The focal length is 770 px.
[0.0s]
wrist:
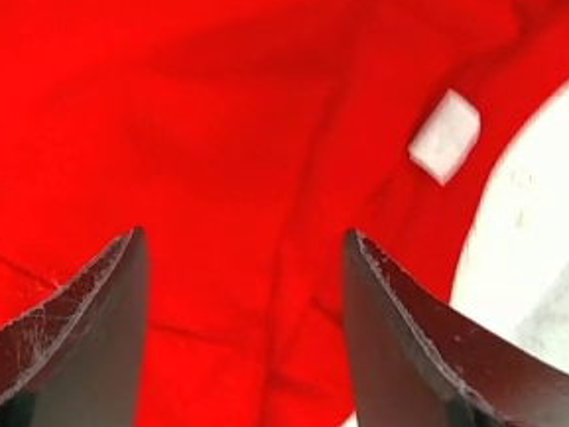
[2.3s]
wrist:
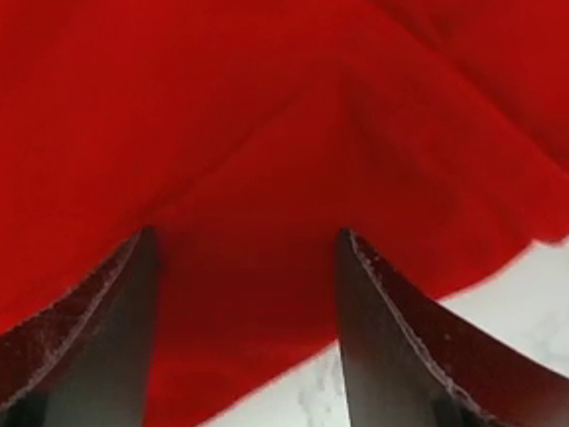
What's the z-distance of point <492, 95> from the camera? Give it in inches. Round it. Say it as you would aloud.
six inches
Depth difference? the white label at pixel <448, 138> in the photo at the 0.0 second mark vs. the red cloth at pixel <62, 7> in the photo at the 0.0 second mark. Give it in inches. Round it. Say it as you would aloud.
two inches
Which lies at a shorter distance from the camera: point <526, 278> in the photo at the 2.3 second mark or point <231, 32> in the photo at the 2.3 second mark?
point <231, 32> in the photo at the 2.3 second mark
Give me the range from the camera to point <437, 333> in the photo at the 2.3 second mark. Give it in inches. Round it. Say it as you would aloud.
four inches
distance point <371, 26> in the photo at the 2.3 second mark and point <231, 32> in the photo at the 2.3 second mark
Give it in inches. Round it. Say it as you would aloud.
one inch
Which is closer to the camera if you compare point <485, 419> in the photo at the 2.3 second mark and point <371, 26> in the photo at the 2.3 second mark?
point <485, 419> in the photo at the 2.3 second mark
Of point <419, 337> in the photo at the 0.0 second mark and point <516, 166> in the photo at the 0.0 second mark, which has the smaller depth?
point <419, 337> in the photo at the 0.0 second mark
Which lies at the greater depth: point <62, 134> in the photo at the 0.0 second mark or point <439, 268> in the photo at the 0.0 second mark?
point <439, 268> in the photo at the 0.0 second mark
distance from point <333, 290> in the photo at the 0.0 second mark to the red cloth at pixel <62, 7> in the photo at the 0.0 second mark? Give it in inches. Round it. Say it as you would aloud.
five inches
